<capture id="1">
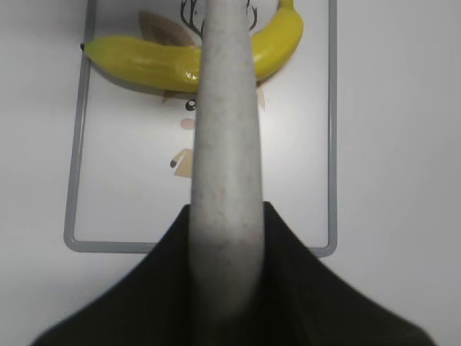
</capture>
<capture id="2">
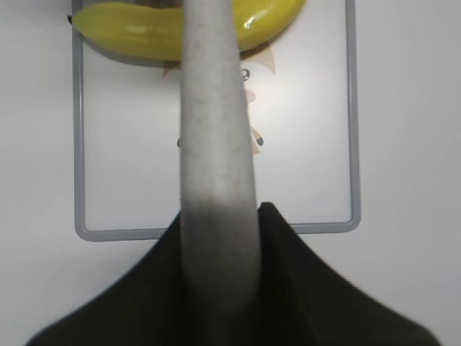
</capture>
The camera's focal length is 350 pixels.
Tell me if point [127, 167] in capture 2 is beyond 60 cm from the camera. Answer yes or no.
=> No
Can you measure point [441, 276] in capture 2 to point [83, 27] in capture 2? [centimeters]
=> Around 33.2 cm
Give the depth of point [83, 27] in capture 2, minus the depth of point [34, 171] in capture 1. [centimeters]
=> -4.0 cm
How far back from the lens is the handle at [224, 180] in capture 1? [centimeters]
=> Around 9.0 cm
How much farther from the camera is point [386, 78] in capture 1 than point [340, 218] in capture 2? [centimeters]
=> 4.4 cm
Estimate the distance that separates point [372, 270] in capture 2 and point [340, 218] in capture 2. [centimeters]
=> Around 5.0 cm
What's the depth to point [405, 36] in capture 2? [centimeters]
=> Around 28.4 cm
